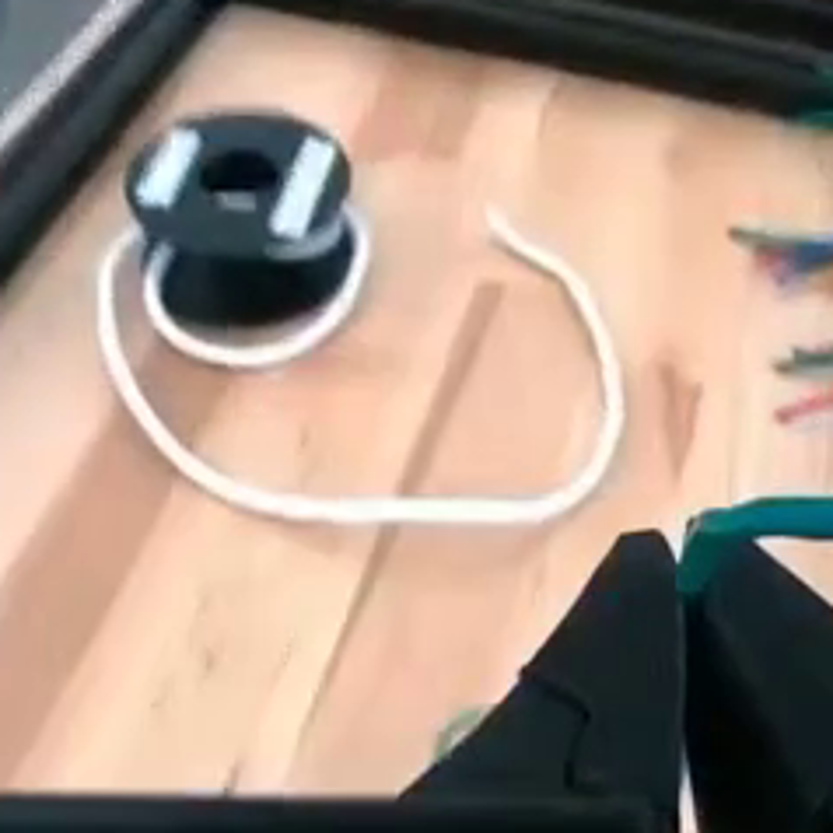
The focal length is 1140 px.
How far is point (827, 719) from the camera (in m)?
0.068
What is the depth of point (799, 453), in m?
0.343
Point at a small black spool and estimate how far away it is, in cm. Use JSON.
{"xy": [239, 183], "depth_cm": 35.7}
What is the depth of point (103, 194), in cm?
38.2
